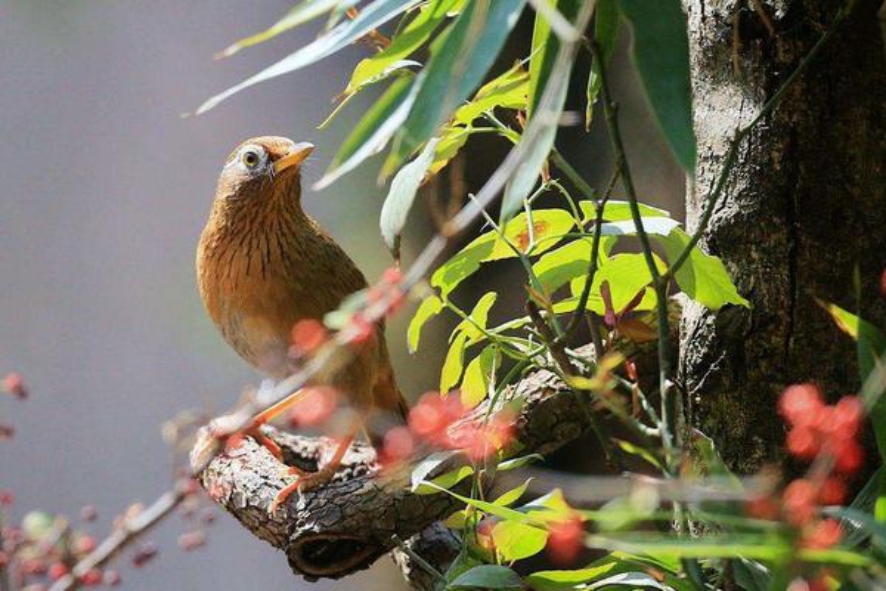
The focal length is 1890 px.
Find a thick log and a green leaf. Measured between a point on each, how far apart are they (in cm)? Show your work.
Thick log: at (369, 494), depth ~ 101.9 cm
Green leaf: at (501, 248), depth ~ 84.9 cm
Gap in the image plane ~ 14.3 cm
Depth gap = 101.9 - 84.9 = 17.0 cm
Straight-line distance = sqrt(gap in the image plane**2 + depth gap**2) = sqrt(14.3**2 + 17.0**2) = 22.2 cm
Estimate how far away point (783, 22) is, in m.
0.811
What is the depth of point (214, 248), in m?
1.185
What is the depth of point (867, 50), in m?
0.809
